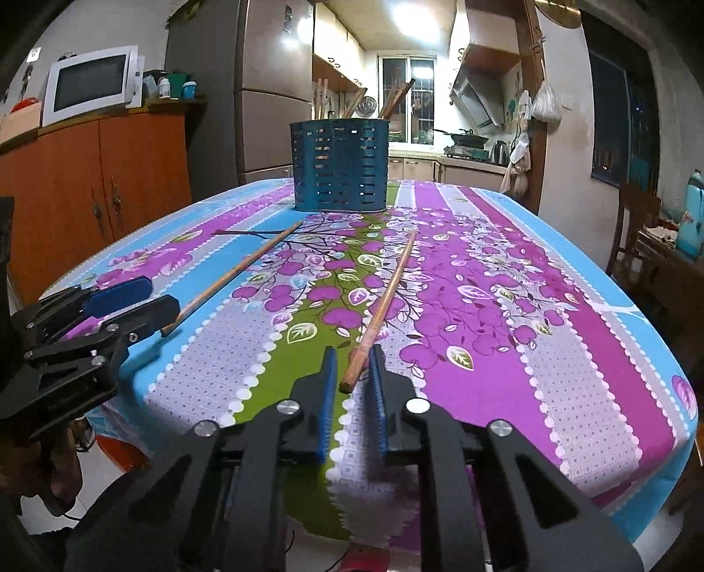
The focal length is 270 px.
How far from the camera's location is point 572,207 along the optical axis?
114.9 cm

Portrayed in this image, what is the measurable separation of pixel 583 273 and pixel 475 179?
1.537 metres

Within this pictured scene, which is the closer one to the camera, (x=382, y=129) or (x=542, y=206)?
(x=382, y=129)

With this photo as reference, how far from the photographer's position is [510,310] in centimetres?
17.0

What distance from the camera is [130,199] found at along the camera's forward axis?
0.656 metres

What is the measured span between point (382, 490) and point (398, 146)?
12.185ft

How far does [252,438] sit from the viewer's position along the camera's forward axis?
2.41 inches

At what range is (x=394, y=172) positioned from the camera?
2.949 m

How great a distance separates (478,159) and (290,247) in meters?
2.203

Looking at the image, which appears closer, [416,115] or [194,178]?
[194,178]

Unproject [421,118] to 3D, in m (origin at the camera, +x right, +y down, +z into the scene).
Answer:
(0.914, -2.328, 3.021)

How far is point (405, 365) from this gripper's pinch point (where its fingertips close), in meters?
0.025

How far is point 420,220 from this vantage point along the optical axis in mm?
355

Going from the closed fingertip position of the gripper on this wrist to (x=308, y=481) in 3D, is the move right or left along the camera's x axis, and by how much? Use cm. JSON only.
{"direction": "left", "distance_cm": 1.8}

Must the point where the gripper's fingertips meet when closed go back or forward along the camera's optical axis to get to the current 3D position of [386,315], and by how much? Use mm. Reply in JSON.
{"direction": "forward", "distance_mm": 38}

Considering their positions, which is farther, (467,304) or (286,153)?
(286,153)

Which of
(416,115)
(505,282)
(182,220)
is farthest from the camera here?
(416,115)

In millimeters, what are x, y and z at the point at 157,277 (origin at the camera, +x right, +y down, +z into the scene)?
(-195, -14, 218)

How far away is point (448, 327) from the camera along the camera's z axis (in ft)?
0.512

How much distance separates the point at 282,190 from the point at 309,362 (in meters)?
0.542

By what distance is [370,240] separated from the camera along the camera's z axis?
0.282 m

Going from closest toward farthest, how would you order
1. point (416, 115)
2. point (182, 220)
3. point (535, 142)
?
point (182, 220) < point (535, 142) < point (416, 115)

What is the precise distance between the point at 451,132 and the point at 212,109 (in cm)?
303.2

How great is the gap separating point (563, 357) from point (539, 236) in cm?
27.9

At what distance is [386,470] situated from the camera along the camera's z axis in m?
0.083

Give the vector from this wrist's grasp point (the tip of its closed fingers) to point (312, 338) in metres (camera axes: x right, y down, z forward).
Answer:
(-0.024, -0.010, 0.020)

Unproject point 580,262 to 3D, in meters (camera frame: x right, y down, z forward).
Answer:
(0.288, -0.036, 0.251)
